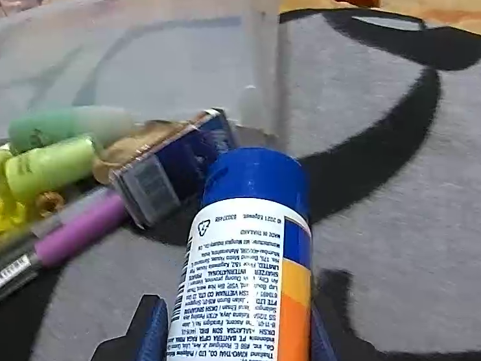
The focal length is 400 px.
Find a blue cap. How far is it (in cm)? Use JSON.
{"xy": [256, 178], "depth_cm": 12.0}
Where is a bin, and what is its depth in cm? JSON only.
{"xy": [108, 36], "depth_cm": 14.8}
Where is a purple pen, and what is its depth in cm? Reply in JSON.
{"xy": [70, 238], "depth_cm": 15.4}
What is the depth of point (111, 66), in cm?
16.3
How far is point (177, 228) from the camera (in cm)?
15.9
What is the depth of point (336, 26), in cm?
21.2
